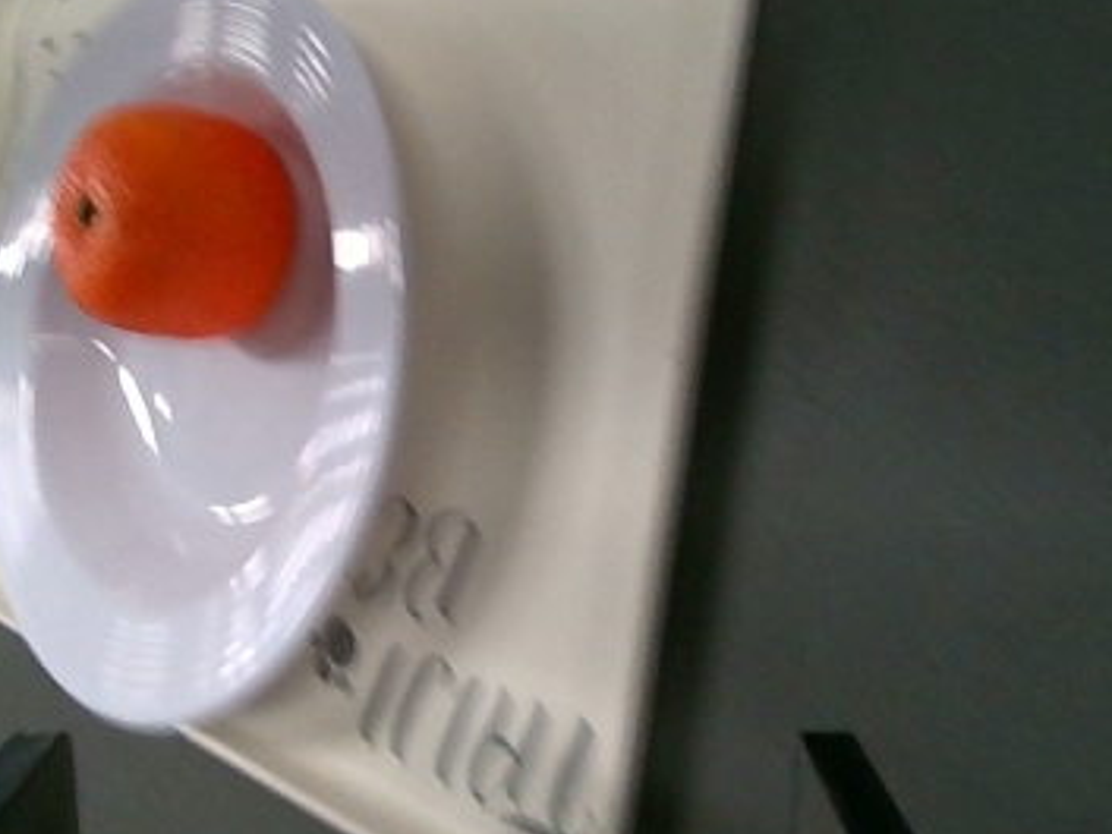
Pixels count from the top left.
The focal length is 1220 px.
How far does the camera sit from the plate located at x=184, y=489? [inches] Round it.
16 in.
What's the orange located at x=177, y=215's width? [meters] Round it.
0.07 m.
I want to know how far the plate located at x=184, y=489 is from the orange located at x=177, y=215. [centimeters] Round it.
10 cm.
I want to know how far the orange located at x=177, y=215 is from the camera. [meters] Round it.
0.33 m.
